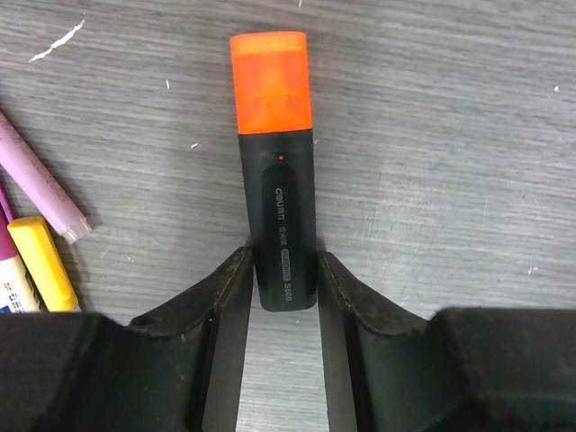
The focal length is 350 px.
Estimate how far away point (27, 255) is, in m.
0.139
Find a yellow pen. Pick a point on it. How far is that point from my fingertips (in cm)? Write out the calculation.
Where the fingertips would meet: pixel (282, 257), depth ≈ 14.9 cm
Yellow pen: pixel (29, 231), depth ≈ 13.6 cm
Ahead = object depth - fingertip depth = 13.6 - 14.9 = -1.3 cm
Right of the fingertips ≈ -9.9 cm
Down from the fingertips ≈ -1.1 cm
Total distance = √(ahead² + right² + down²) = √((-1.3)² + (-9.9)² + (-1.1)²) = 10.0 cm
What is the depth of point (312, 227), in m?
0.136
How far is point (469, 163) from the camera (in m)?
0.143
